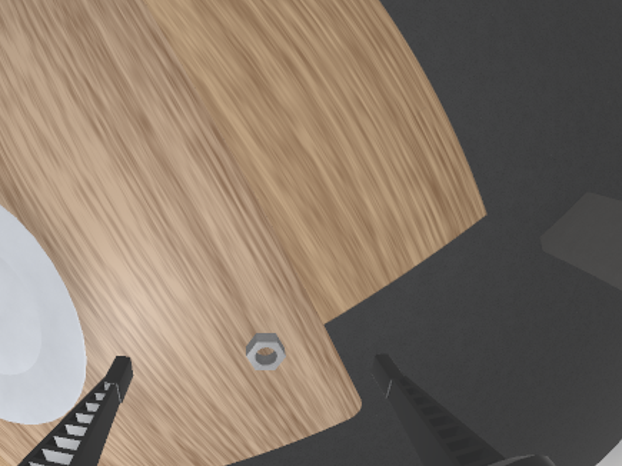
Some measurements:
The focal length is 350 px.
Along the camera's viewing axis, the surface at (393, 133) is 9.3 inches out.
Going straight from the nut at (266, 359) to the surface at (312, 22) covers 9.7 inches.
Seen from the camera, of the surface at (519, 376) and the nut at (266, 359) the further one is the surface at (519, 376).
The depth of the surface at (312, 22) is 8.1 inches.
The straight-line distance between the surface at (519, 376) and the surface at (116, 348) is 75.1 inches.
